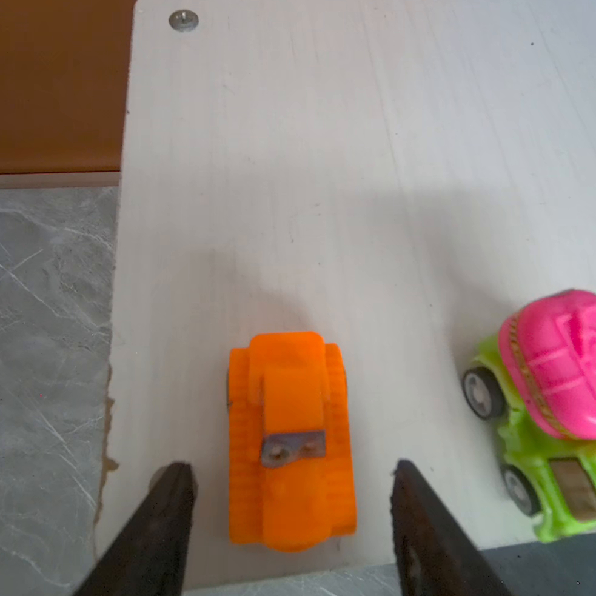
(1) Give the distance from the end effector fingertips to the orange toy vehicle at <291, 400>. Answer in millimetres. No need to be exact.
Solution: 26 mm.
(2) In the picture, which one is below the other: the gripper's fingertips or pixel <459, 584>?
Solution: Pixel <459, 584>.
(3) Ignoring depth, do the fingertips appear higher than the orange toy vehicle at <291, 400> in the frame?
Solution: No.
